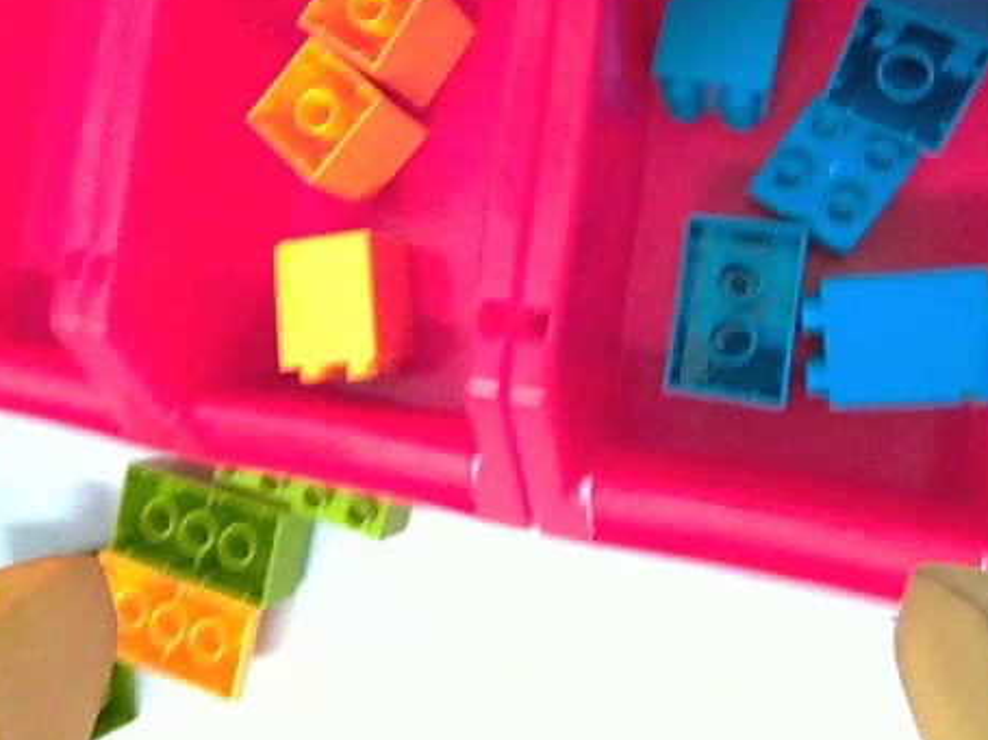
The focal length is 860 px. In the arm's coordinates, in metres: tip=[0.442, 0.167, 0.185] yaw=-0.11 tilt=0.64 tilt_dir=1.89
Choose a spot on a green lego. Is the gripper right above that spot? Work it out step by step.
Green lego: at (200, 521)
Going straight down, the gripper lands at: (655, 484)
Error right in the picture ≈ -0.154 m
Error up in the picture ≈ -0.021 m
Picture right, in the arm's axes = (cos(yaw), sin(yaw)) = (cos(-0.11), sin(-0.11)) = (0.994, -0.110)
Picture up, in the arm's axes = (-sin(yaw), cos(yaw)) = (0.110, 0.994)
Move = error right × picture right + error up × picture up = -0.154 × (0.994, -0.110) + (-0.021) × (0.110, 0.994) = (-0.155, -0.004) m
Target = tip + move = (0.442, 0.167) + (-0.155, -0.004) = (0.287, 0.163) m
Length of the move = √((-0.155)² + (-0.004)²) = 0.155 m
Lined up (within 0.02 m)? 0.155 ≥ 0.02, so no
